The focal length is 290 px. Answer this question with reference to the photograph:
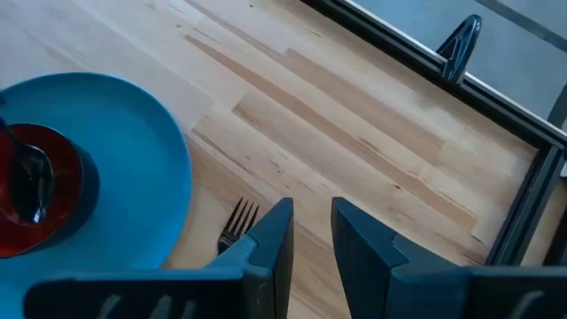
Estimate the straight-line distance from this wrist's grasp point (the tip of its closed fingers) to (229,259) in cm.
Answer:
5.3

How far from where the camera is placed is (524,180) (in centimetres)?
34.8

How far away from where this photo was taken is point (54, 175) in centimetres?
26.4

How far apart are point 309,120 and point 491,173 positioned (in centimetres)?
23.2

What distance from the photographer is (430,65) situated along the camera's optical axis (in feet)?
1.210

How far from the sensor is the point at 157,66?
0.365m

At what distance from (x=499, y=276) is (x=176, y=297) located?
4.0 cm

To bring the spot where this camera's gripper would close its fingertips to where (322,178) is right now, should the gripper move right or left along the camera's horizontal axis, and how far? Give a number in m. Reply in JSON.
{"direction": "right", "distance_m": 0.030}

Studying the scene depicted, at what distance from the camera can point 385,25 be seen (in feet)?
1.264

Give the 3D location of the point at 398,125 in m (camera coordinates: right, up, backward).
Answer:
(0.138, 0.044, -0.361)

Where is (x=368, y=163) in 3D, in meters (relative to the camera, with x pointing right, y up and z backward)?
(0.096, -0.004, -0.345)

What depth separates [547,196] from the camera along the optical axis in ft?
1.080

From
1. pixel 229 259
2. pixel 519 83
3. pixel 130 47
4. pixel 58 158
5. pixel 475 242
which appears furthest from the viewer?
pixel 519 83

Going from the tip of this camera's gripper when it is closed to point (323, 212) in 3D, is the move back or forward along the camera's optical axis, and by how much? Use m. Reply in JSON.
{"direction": "forward", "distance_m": 0.217}

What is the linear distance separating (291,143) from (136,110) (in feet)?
0.621

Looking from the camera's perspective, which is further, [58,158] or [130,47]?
[130,47]

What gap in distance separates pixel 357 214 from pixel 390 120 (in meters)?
0.300

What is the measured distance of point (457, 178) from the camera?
34.6 cm

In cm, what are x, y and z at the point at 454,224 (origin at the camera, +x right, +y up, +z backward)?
(19.3, -7.4, -33.1)

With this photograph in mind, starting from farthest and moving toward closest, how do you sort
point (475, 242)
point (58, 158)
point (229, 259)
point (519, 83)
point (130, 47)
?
1. point (519, 83)
2. point (130, 47)
3. point (475, 242)
4. point (58, 158)
5. point (229, 259)

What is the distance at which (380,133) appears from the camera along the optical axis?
0.356 m

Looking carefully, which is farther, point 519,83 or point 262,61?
point 519,83

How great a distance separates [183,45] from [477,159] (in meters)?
0.401

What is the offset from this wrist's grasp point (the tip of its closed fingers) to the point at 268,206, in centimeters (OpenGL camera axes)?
(-3.2, -3.2, -21.5)

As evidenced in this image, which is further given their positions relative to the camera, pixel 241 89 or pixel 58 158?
pixel 241 89

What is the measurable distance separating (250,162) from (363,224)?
0.264 m

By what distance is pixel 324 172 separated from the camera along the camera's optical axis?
0.339 m
